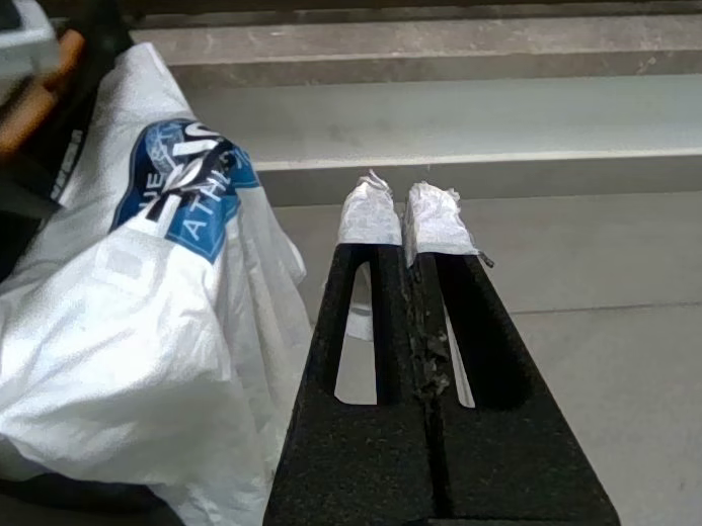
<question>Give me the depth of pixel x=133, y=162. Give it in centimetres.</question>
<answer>53.5</answer>
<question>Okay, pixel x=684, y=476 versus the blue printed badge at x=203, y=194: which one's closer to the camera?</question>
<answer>blue printed badge at x=203, y=194</answer>
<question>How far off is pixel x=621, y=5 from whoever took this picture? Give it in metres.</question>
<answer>0.877</answer>
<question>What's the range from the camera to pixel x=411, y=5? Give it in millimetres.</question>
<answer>866</answer>
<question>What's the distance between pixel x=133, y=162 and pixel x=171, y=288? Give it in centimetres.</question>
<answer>13.2</answer>
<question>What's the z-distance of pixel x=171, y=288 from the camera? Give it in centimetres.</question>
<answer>46.9</answer>
